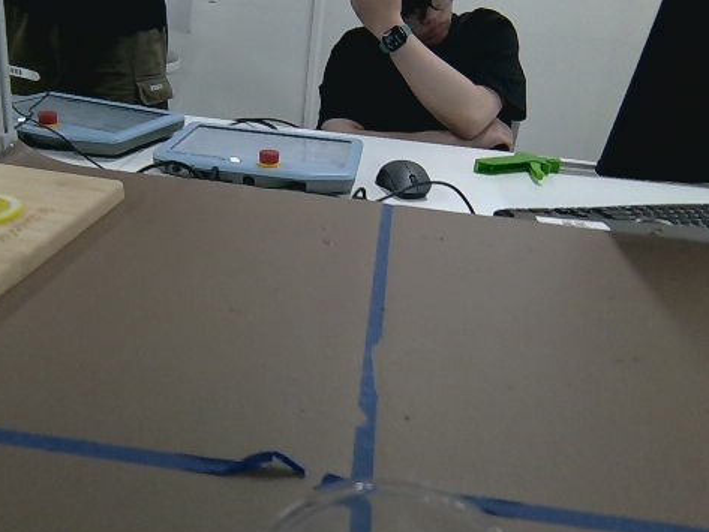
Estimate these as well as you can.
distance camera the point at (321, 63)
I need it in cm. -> about 246 cm
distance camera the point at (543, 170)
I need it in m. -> about 1.20 m
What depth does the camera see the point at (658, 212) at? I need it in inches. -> about 40 in
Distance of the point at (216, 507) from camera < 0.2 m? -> nope
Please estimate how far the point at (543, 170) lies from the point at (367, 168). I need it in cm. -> about 31 cm
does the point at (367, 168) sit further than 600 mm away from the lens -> yep
